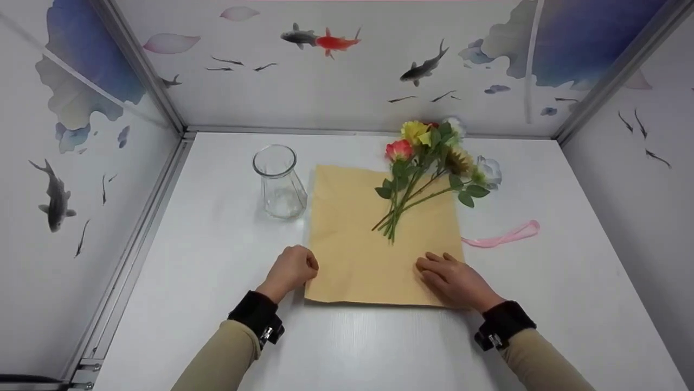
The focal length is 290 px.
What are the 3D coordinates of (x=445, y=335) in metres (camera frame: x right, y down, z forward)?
(0.210, 0.285, 0.583)

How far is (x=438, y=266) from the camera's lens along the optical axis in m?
0.60

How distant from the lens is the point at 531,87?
78.4cm

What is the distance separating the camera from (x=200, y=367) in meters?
0.38

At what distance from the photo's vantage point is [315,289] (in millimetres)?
601

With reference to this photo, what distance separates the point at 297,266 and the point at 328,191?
0.850 feet

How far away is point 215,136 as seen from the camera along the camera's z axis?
35.09 inches

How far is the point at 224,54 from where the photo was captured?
734 millimetres

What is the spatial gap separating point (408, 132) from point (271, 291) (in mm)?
562

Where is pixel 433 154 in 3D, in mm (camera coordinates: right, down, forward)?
(250, -111, 788)

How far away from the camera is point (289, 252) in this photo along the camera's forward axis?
55.9cm

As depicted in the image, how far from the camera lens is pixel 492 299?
0.52m

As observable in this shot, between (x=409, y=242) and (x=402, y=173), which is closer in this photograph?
(x=409, y=242)

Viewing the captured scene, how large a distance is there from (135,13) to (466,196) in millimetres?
926

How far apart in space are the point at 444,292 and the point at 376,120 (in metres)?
0.53

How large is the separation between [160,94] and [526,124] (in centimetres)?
109.1

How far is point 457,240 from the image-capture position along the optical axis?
0.70m

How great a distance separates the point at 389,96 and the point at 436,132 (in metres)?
0.17

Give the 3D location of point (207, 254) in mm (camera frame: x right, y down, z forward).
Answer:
(-306, 136, 652)
